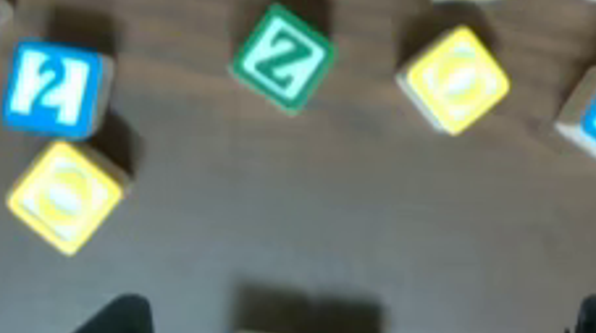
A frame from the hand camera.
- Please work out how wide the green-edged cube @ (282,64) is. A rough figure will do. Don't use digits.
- Three centimetres.
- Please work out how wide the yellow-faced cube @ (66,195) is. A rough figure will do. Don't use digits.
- Three centimetres.
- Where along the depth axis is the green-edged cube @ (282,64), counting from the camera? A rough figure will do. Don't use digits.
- Thirty-one centimetres.
